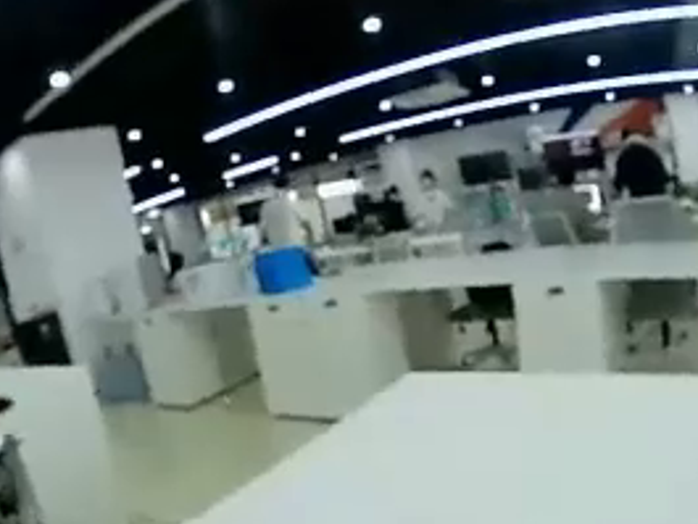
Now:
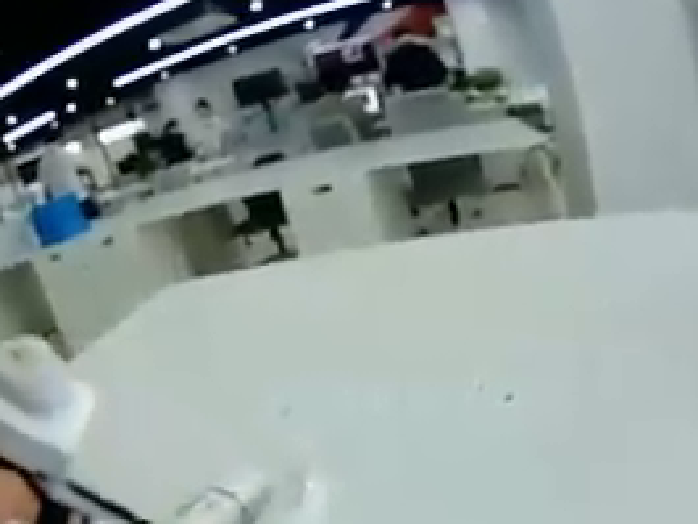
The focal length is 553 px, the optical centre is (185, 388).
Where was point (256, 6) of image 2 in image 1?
[488, 82]
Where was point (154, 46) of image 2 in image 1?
[384, 107]
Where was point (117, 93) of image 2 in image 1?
[341, 149]
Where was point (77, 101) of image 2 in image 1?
[302, 150]
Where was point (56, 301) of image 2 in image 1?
[262, 347]
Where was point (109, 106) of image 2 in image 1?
[331, 161]
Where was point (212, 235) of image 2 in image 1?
[429, 316]
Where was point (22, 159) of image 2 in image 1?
[242, 199]
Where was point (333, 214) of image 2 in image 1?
[560, 320]
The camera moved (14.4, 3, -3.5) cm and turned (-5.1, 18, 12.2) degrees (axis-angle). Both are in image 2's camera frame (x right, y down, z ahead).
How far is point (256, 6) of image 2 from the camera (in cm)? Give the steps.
Same point in image 1: (488, 82)
Lens distortion: too large to triangulate
Depth ~ 451.5 cm
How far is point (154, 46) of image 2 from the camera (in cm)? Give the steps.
Same point in image 1: (384, 107)
Lens distortion: too large to triangulate
Depth ~ 474.1 cm
